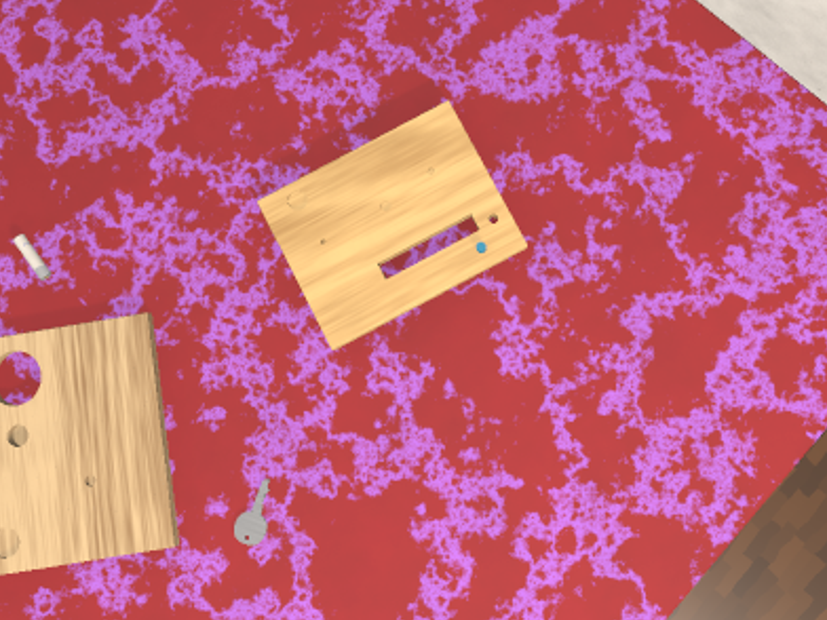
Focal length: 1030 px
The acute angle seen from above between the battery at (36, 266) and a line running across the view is 52 deg.
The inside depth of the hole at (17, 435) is 0.011 m.
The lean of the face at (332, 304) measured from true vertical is 90 deg.
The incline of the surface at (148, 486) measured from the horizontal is 0 deg.
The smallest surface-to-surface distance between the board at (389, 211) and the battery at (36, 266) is 0.193 m.
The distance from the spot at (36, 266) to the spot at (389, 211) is 0.312 m.
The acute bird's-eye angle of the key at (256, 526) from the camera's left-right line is 70 deg.
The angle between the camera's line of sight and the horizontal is 84 deg.
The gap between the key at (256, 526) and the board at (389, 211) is 0.122 m.
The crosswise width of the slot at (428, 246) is 0.016 m.
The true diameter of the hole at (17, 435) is 0.018 m.
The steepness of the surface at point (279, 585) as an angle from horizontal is 0 deg.
